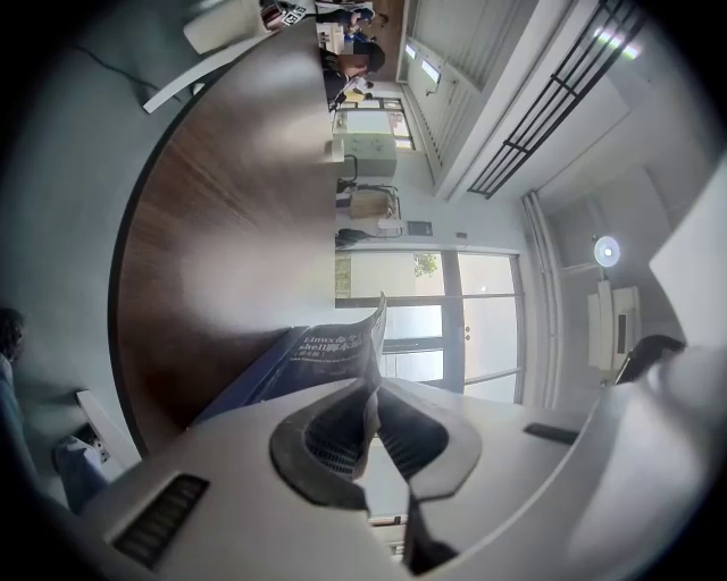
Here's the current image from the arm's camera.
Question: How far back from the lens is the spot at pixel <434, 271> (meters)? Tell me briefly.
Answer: The spot at pixel <434, 271> sits 3.193 meters from the camera.

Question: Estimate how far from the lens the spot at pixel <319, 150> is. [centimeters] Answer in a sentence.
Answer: Seen from the camera, the spot at pixel <319, 150> lies at a depth of 48.7 centimeters.

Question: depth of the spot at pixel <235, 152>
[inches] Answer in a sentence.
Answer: Seen from the camera, the spot at pixel <235, 152> lies at a depth of 5.2 inches.

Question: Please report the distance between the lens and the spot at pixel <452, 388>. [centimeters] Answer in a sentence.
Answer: The distance between the lens and the spot at pixel <452, 388> is 283.9 centimeters.

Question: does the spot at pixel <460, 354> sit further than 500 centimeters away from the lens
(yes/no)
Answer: No.

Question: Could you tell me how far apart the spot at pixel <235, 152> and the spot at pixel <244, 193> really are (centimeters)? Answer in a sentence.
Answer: The distance of the spot at pixel <235, 152> from the spot at pixel <244, 193> is about 5.0 centimeters.

